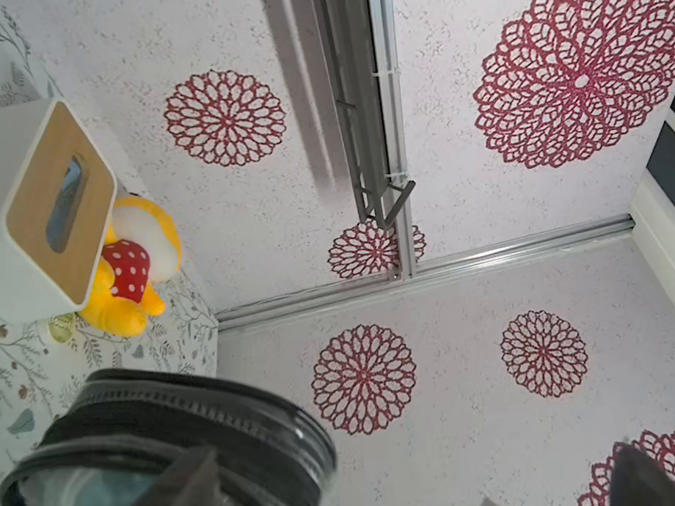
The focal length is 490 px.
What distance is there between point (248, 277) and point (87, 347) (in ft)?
1.448

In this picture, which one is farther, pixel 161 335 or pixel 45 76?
pixel 161 335

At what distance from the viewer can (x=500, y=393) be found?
3.020ft

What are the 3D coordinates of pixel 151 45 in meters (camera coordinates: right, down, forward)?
(-0.233, -0.254, 0.664)

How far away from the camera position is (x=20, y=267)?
1.473 feet

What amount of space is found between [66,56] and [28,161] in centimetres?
26.4

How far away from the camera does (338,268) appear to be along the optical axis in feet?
3.450

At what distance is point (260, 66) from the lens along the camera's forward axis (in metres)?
0.695

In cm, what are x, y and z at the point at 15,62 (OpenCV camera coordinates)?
(-33.1, -19.3, 56.8)

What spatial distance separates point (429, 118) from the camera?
2.509 ft

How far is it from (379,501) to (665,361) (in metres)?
0.578

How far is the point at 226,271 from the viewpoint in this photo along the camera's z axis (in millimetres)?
1024

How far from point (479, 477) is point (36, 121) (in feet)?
2.588

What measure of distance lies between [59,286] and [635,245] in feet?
3.398

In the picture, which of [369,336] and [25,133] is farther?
[369,336]

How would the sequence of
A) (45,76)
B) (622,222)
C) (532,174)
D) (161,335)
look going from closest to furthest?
(45,76)
(161,335)
(532,174)
(622,222)

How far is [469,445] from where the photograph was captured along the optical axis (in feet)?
2.912

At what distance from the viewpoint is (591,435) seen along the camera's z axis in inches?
33.19

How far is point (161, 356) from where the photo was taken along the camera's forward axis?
77.8 cm

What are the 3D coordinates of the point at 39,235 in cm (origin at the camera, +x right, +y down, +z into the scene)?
(-24.1, -1.8, 46.3)

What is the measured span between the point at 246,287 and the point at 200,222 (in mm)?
197

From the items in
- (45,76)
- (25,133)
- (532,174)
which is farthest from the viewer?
(532,174)
